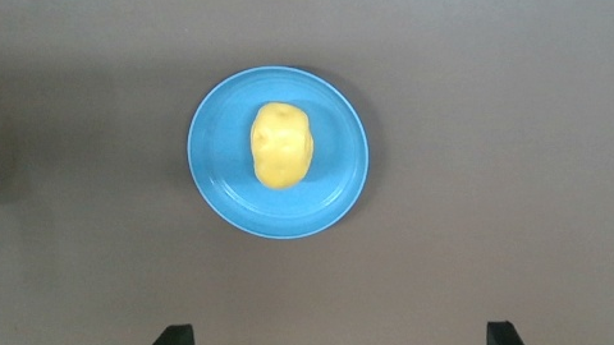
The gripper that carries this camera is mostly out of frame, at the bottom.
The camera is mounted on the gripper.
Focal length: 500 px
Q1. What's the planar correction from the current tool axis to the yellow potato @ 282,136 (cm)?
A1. Move 8 cm to the left and 4 cm up.

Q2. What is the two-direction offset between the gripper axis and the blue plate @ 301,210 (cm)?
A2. In gripper coordinates, pointing the fingers straight at the blue plate @ 301,210 calls for a shift of 7 cm to the left and 6 cm down.

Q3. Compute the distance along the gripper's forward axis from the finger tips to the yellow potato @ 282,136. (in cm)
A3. Around 34 cm to go.

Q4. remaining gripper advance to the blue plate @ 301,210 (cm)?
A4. Still 41 cm.

